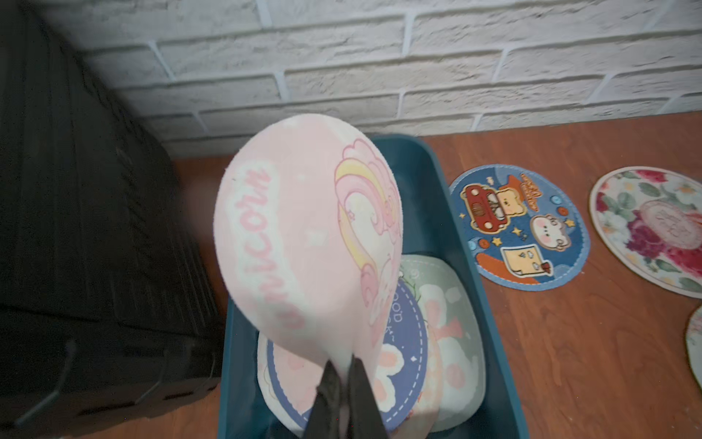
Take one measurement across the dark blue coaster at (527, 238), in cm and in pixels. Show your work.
True span: about 18.0 cm
Edge pixels: (502, 164), (544, 290)
Span in pixels = sqrt((544 - 502)^2 + (290 - 164)^2) = 133 px
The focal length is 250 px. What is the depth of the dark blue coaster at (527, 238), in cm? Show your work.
Distance = focal length * true span / span in pixels = 250 * 18.0 / 133 = 33.8 cm
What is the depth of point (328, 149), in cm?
13.9
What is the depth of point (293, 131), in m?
0.135
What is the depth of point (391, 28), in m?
0.303
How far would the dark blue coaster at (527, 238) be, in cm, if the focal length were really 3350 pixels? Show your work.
Distance = focal length * true span / span in pixels = 3350 * 18.0 / 133 = 453.4 cm
